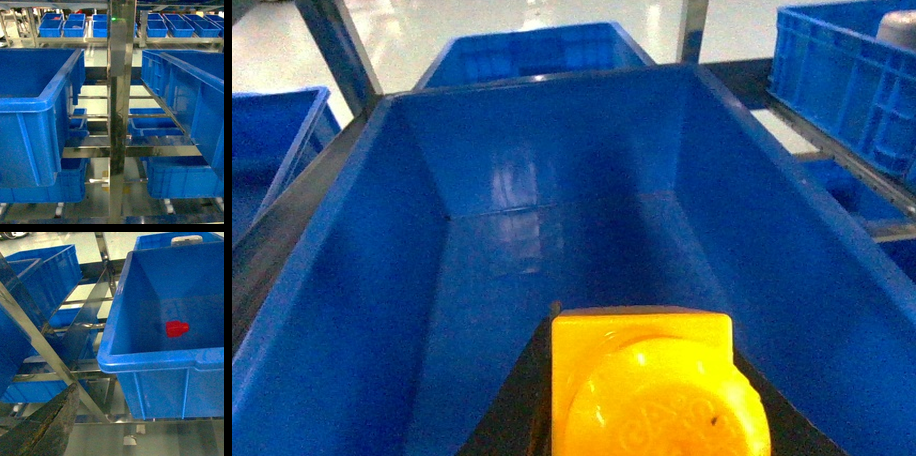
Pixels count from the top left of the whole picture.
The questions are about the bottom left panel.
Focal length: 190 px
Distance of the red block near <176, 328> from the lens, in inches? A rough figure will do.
Its depth is about 20 in.
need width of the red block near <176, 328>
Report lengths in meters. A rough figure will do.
I'd estimate 0.05 m.
